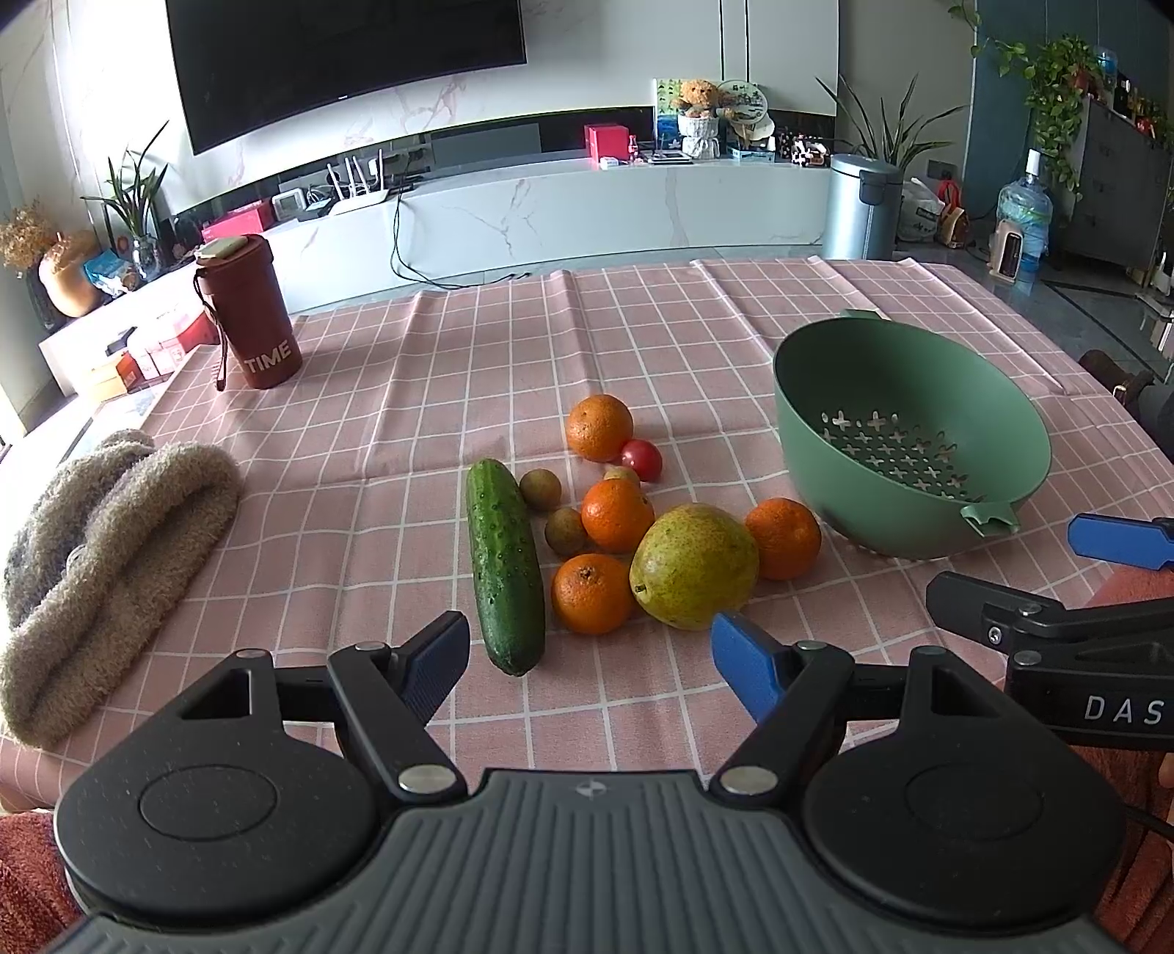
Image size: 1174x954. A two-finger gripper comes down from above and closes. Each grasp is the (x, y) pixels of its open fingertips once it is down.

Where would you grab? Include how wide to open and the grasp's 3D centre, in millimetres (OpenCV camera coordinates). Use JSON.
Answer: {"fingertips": [[460, 570], [563, 569]], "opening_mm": 60, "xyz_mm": [-45, 45, 308]}

